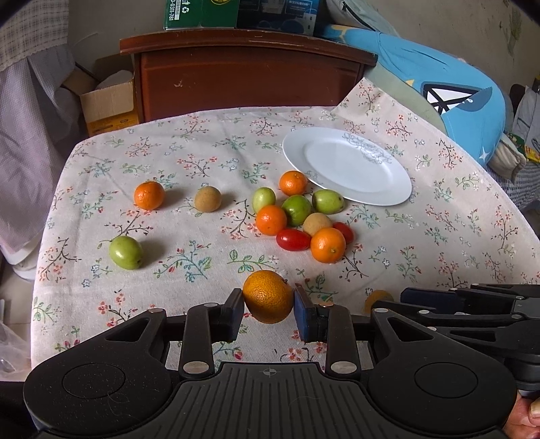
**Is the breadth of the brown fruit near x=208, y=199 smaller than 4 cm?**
Yes.

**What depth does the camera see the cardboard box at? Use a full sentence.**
From the lens, the cardboard box is about 40.8 cm away.

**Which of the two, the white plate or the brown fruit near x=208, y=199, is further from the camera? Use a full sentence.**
Measured from the camera, the farther of the white plate and the brown fruit near x=208, y=199 is the white plate.

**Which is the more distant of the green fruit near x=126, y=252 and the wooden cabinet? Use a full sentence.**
In this photo, of the green fruit near x=126, y=252 and the wooden cabinet, the more distant one is the wooden cabinet.

